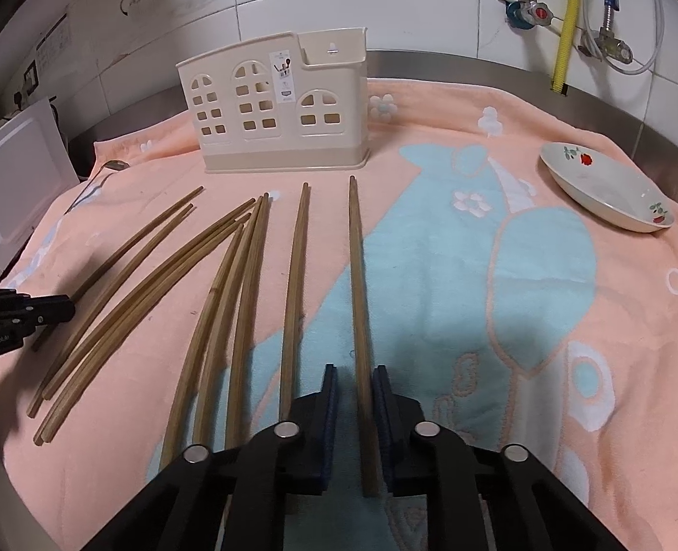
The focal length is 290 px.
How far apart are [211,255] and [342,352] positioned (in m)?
0.124

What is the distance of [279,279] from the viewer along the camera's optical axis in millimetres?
175

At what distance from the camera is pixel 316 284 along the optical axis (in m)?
0.170

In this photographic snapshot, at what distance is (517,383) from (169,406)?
17.0cm

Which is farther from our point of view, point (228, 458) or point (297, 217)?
point (297, 217)

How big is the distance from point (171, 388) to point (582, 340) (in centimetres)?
22.6

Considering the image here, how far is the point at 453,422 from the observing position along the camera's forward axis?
105 millimetres

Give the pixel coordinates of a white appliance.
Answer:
[14, 191]

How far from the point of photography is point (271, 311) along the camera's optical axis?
15.7 cm

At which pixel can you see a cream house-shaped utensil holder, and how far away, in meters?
(281, 105), 0.235 meters

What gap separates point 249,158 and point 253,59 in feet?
0.356

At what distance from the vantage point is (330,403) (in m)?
0.091

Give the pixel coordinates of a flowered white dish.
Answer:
[606, 191]

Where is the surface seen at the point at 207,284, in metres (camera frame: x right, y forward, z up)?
(-0.086, 0.178, -0.005)

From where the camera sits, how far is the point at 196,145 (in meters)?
0.382

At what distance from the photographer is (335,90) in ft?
0.722

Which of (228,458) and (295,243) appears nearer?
(228,458)

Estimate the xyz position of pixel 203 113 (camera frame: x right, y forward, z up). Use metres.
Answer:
(-0.145, 0.257, 0.176)

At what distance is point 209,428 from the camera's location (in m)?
0.111

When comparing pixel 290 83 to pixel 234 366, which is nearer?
pixel 234 366
